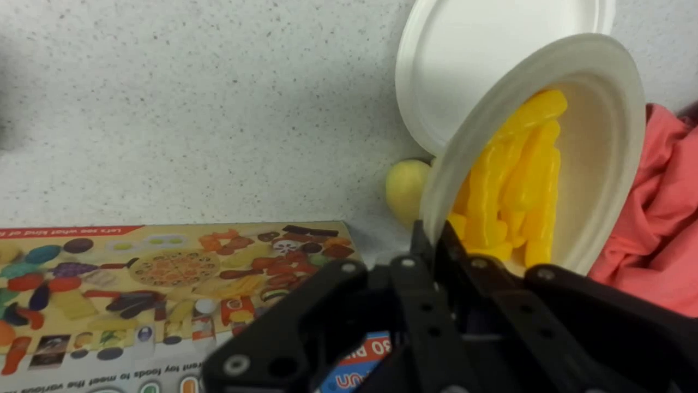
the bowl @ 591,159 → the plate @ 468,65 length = 5.1in
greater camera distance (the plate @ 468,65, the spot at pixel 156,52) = The plate @ 468,65
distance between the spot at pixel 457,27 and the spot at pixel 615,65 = 5.6in
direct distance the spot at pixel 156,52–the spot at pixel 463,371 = 9.3in
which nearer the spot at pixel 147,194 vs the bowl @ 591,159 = The bowl @ 591,159
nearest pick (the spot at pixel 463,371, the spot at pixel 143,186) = The spot at pixel 463,371
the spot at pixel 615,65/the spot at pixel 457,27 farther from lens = The spot at pixel 457,27
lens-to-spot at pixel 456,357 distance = 3.1in
